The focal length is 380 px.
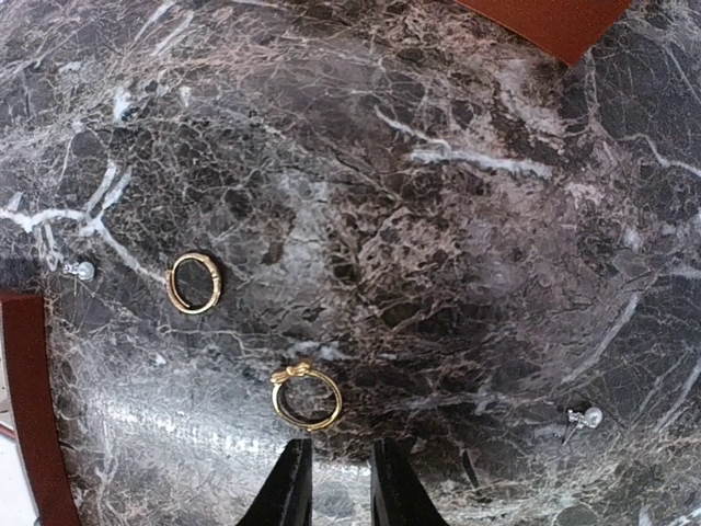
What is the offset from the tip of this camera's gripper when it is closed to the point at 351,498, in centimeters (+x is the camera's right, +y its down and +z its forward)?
(0.4, 3.0, 2.0)

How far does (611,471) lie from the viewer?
10.4cm

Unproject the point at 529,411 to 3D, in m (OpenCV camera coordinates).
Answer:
(0.063, 0.049, 0.108)

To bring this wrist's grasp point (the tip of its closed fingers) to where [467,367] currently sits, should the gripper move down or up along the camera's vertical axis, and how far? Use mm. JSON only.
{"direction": "up", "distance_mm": 19}

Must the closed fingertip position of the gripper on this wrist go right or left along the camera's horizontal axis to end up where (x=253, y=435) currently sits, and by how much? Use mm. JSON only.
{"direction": "left", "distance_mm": 30}

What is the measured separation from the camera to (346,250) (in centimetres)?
11.4

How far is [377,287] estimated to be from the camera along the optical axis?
113 millimetres

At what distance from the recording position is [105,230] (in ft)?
0.40

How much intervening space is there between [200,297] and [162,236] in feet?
0.09

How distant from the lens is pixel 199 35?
11.9 centimetres

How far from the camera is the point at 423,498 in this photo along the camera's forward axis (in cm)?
6.4

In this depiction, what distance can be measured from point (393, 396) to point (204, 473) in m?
0.08

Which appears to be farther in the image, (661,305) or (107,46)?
(107,46)

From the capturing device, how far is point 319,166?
0.12m

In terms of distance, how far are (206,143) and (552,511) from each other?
7.34 inches

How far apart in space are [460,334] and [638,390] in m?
0.08

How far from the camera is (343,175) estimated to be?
0.11 meters

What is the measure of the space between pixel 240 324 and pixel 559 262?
0.345 ft

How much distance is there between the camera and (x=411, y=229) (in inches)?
4.40

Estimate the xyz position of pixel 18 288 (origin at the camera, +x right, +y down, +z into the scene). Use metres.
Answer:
(-0.149, 0.011, 0.129)

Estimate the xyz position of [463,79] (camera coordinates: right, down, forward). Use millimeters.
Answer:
(41, -61, 110)

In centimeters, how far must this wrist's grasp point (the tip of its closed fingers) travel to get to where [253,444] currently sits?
4.0

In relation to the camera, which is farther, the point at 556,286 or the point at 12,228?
the point at 12,228

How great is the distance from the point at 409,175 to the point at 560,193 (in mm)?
51
